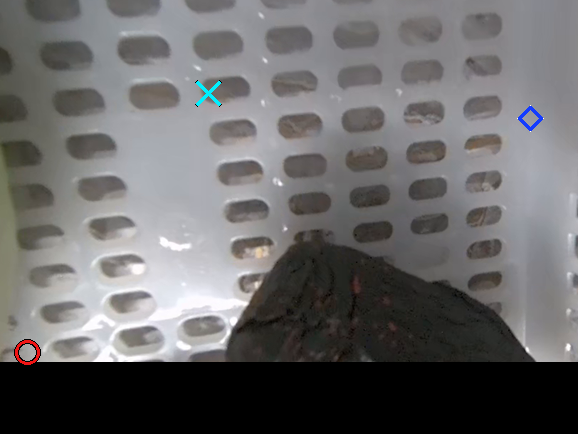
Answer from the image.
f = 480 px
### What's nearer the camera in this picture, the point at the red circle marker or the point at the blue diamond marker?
the point at the blue diamond marker

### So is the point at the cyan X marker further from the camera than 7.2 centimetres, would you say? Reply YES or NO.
YES

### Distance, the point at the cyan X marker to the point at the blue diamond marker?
7.9 centimetres

